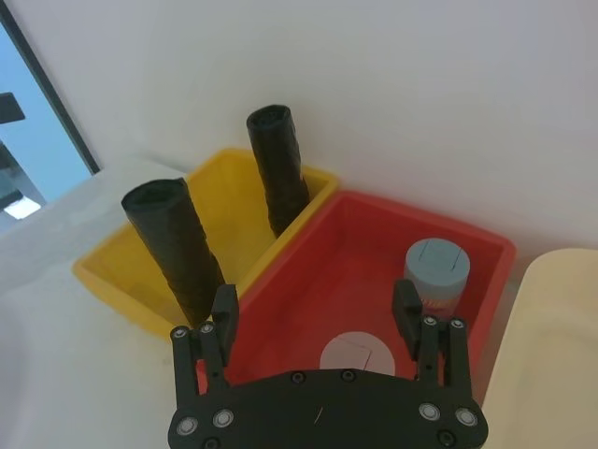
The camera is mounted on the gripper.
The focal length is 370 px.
Input: Do you think pixel 7,233 or pixel 479,96 is closer to the camera?
A: pixel 7,233
B: pixel 479,96
Output: B: pixel 479,96
Input: Checking: how far is pixel 533,334 from my camera right now?
A: 18.6 cm
B: 6.1 cm
C: 10.7 cm
D: 32.5 cm
Output: D: 32.5 cm
Input: how far away is pixel 479,96 from pixel 533,334
A: 11.2 cm
B: 40.7 cm
C: 21.3 cm
D: 77.5 cm
Output: C: 21.3 cm
